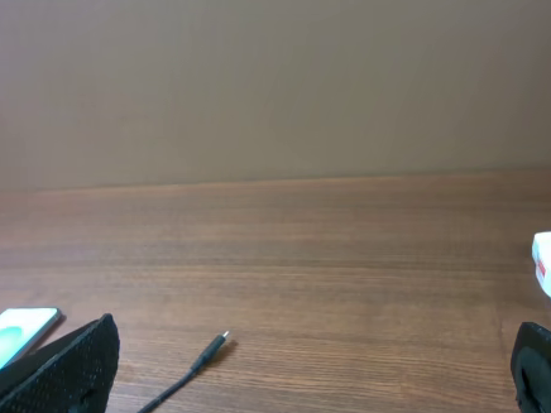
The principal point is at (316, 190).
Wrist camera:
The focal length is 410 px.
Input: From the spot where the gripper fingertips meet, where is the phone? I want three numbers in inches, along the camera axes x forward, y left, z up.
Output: (11.6, 11.3, -3.9)
